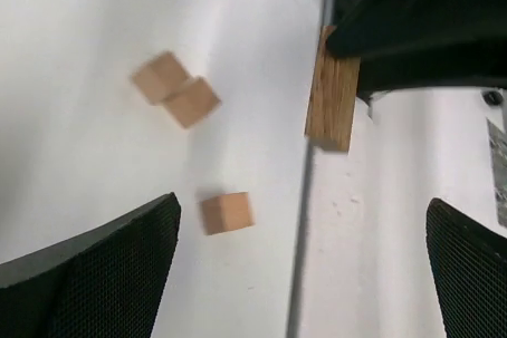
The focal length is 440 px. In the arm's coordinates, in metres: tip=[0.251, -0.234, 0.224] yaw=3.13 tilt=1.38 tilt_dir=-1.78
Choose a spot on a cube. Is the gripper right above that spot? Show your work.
Cube: pixel (191, 105)
Where the gripper would land: (81, 270)
Offset right in the image ≈ 0.046 m
Offset up in the image ≈ 0.137 m
Image right, in the arm's axes = (cos(yaw), sin(yaw)) = (cos(3.13), sin(3.13)) = (-1.000, 0.012)
Image up, in the arm's axes = (-sin(yaw), cos(yaw)) = (-0.012, -1.000)
Move = offset right · image right + offset up · image up = 0.046 · (-1.000, 0.012) + 0.137 · (-0.012, -1.000) = (-0.048, -0.136) m
Goal = tip + move = (0.251, -0.234) + (-0.048, -0.136) = (0.203, -0.370) m
Length of the move = √((-0.048)² + (-0.136)²) = 0.144 m
Lined up (within 0.02 m)? 0.144 ≥ 0.02, so no
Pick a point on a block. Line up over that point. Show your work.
Block: pixel (226, 212)
Where the gripper would land: (81, 270)
Offset right in the image ≈ 0.091 m
Offset up in the image ≈ 0.055 m
Image right, in the arm's axes = (cos(yaw), sin(yaw)) = (cos(3.13), sin(3.13)) = (-1.000, 0.012)
Image up, in the arm's axes = (-sin(yaw), cos(yaw)) = (-0.012, -1.000)
Move = offset right · image right + offset up · image up = 0.091 · (-1.000, 0.012) + 0.055 · (-0.012, -1.000) = (-0.092, -0.054) m
Goal = tip + move = (0.251, -0.234) + (-0.092, -0.054) = (0.159, -0.288) m
Length of the move = √((-0.092)² + (-0.054)²) = 0.107 m
Lined up to begin with (within 0.02 m)? 0.107 ≥ 0.02, so no
